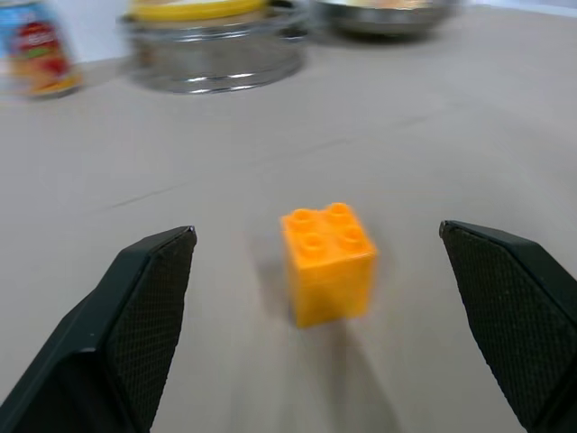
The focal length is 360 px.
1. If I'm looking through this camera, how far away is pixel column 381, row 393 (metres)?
0.130 m
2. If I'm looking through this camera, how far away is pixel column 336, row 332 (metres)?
0.154 m
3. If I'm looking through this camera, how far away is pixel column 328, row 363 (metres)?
0.142 m
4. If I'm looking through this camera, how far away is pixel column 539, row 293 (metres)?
0.064 m
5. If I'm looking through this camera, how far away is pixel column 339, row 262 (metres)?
0.138 m
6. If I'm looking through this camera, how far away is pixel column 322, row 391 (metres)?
0.133 m
